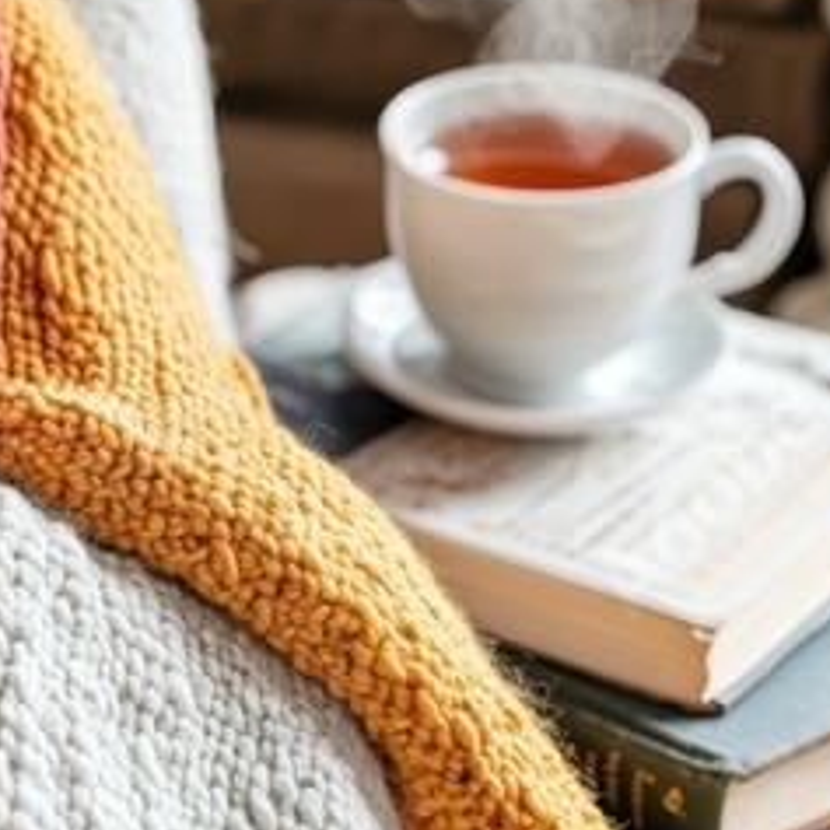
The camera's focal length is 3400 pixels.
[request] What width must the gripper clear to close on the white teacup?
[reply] Just about 0.092 metres.
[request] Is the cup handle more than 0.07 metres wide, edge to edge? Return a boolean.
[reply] false
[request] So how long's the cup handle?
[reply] close to 0.044 metres
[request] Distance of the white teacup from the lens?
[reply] About 0.926 metres.
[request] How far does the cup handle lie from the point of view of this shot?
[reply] It's about 0.993 metres away.
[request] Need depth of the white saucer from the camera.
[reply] About 0.967 metres from the camera.
